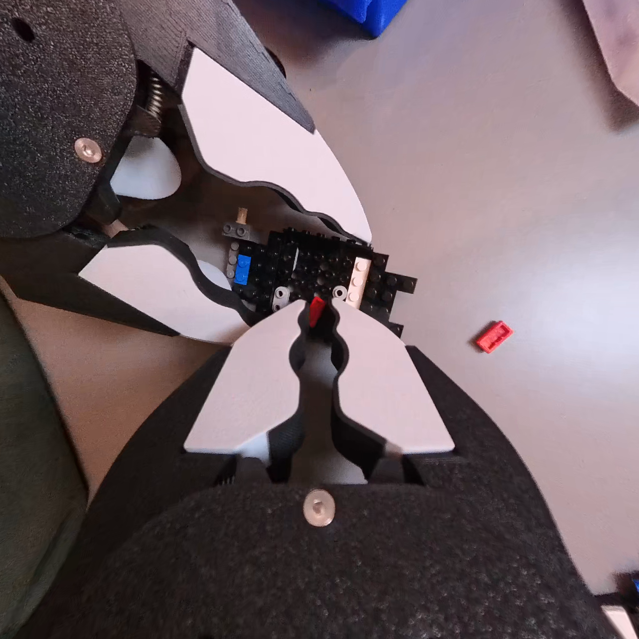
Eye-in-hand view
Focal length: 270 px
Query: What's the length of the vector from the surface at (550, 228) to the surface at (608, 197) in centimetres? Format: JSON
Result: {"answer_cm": 2.8}
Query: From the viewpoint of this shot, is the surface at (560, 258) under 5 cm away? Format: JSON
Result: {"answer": false}
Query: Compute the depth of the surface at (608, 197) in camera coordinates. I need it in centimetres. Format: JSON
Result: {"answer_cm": 12.8}
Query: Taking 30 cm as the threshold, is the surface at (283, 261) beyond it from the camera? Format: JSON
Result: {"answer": false}
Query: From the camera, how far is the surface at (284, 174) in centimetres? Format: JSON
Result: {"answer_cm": 9.7}
